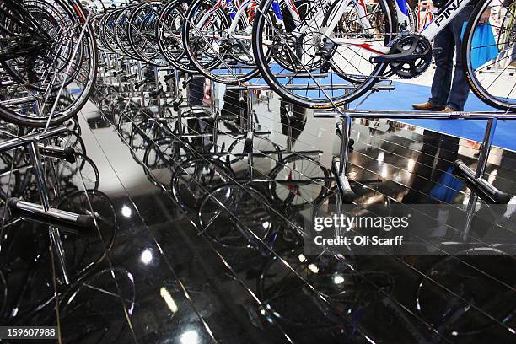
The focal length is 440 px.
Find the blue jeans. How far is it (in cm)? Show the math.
Position in the image: (447, 65)
Opposite edges: (447, 106), (466, 6)
Span in the image = sqrt((466 - 447)^2 + (106 - 6)^2) = 102 px
Actual span: about 78.9 cm
Depth = focal length * actual span / span in the image = 440 * 78.9 / 102 = 340.4 cm
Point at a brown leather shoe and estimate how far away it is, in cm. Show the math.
Position in the image: (427, 107)
Opposite edges: (412, 105), (443, 108)
Span in the image = sqrt((443 - 412)^2 + (108 - 105)^2) = 31 px
Actual span: about 26.4 cm
Depth = focal length * actual span / span in the image = 440 * 26.4 / 31 = 374.7 cm
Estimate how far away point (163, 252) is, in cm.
195.7
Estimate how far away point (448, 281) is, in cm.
178.4
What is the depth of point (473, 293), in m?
1.733
